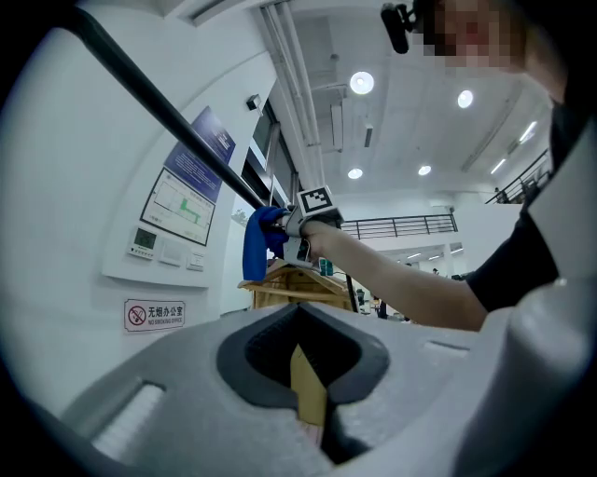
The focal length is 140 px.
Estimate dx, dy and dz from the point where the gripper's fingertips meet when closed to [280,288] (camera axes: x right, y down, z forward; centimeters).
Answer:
(-8.6, 17.5, 48.8)

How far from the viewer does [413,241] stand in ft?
14.70

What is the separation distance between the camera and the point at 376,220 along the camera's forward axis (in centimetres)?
497.7

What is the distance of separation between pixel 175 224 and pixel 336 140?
4620 mm

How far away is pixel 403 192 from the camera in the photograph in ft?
16.64

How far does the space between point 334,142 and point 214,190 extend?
4387 millimetres

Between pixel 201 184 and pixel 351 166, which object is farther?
pixel 351 166

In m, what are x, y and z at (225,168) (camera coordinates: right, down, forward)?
(-0.115, -0.110, 0.197)

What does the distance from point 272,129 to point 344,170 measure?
3223mm

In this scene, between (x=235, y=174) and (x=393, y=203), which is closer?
(x=235, y=174)

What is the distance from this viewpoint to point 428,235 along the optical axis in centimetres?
437.1

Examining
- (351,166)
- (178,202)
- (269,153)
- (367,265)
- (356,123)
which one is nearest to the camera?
(367,265)

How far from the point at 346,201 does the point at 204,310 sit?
5.92m

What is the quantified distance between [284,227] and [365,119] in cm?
444.0

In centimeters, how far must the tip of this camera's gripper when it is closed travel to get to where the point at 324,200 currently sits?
19.5

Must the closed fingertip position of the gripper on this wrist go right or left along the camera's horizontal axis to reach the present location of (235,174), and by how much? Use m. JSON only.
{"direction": "left", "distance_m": 0.116}

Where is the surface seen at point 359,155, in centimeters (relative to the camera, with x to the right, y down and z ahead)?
(204.3, -272.6, 408.2)

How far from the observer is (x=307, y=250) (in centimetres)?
26.4

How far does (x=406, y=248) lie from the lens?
4494 millimetres

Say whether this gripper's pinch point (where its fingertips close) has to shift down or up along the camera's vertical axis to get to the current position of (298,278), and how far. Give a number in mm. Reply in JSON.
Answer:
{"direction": "down", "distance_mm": 127}

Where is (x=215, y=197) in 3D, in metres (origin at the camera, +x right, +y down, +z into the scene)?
(-0.407, -0.192, 0.621)

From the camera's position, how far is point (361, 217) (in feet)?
16.99

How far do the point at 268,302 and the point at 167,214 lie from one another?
1.832 ft

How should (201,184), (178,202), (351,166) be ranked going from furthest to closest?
1. (351,166)
2. (201,184)
3. (178,202)

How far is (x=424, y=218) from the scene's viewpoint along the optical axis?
14.698 ft

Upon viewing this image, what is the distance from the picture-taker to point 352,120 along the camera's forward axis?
9.794ft

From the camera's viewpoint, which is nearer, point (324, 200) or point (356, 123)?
point (324, 200)
